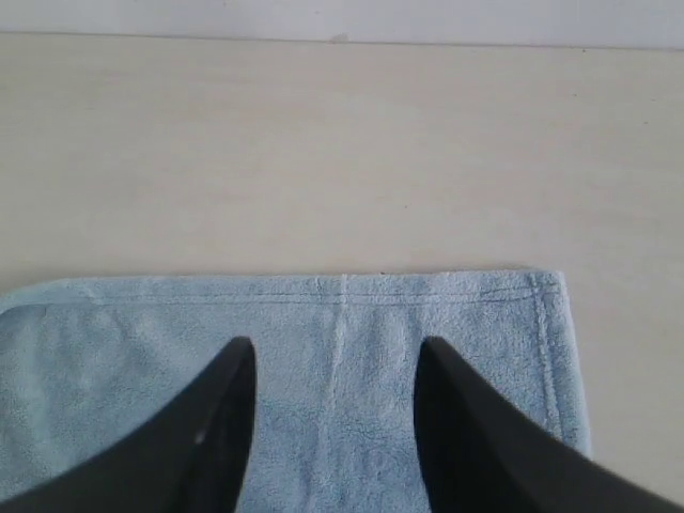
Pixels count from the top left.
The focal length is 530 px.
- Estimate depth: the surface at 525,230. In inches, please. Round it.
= 15
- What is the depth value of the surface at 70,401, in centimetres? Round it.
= 39
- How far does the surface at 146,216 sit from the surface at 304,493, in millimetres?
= 275
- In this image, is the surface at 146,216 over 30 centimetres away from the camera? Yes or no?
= yes
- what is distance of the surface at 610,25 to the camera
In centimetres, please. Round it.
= 42
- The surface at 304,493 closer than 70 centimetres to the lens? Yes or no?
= yes
